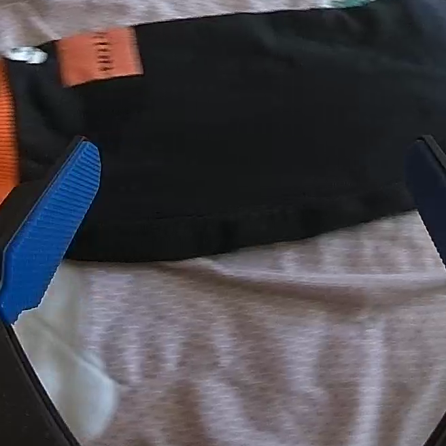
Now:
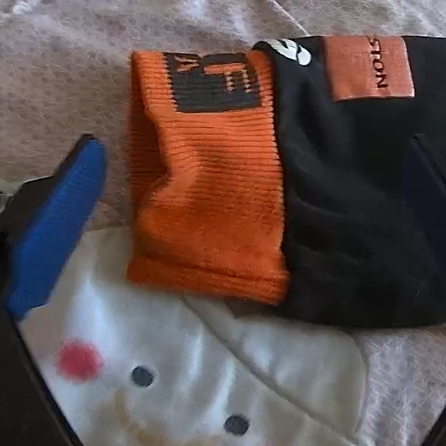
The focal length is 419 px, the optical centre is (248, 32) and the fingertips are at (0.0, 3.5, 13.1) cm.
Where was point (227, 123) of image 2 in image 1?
out of view
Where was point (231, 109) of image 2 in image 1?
out of view
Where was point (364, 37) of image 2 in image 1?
[92, 34]
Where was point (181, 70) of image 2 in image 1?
out of view
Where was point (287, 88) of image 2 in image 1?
[18, 82]
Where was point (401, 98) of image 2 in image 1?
[125, 76]
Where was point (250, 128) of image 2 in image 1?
out of view
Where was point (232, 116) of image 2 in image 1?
out of view
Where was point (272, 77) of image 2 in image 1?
[6, 76]
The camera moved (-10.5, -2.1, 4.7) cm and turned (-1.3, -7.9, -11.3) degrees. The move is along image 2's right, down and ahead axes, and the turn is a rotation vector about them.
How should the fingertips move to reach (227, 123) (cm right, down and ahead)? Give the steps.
Same point in image 1: out of view, so can't triangulate
Estimated depth ~ 13.5 cm
Right of the camera = (x - centre x) * depth / focal length = (227 - 248) * 13.5 / 419 = -0.7 cm
Down from the camera = (y - centre y) * depth / focal length = (123 - 32) * 13.5 / 419 = 2.9 cm
Offset = (right, down, depth) - fingertips = (-0.7, 2.9, 13.5) - (0.0, 3.5, 13.1) = (-0.7, -0.6, 0.4) cm
Between the fingers? maybe
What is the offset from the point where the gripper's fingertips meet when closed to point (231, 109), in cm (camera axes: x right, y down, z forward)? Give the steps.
Same point in image 1: out of view, so can't triangulate
Estimated depth ~ 13.9 cm
Right of the camera = (x - centre x) * depth / focal length = (231 - 248) * 13.9 / 419 = -0.6 cm
Down from the camera = (y - centre y) * depth / focal length = (109 - 32) * 13.9 / 419 = 2.6 cm
Offset = (right, down, depth) - fingertips = (-0.6, 2.6, 13.9) - (0.0, 3.5, 13.1) = (-0.6, -0.9, 0.8) cm
Between the fingers? maybe
